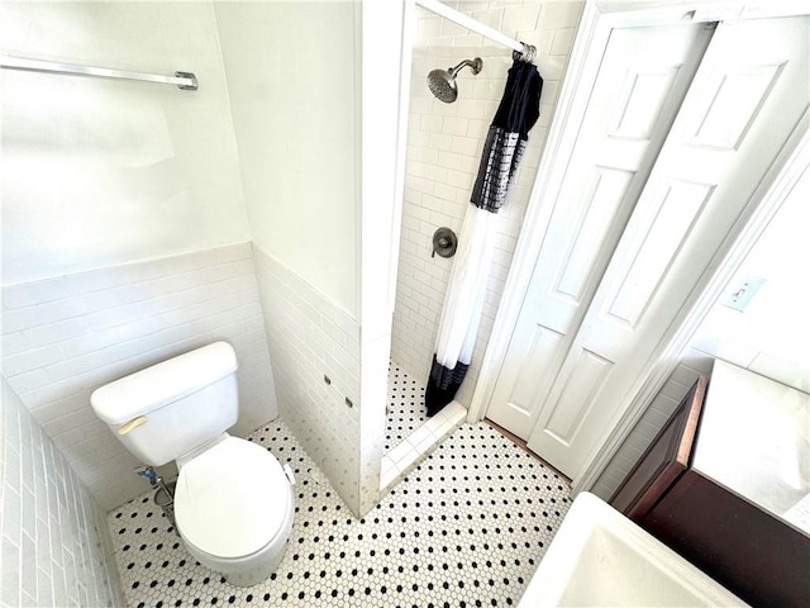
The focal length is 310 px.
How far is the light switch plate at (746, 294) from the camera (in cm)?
95.2
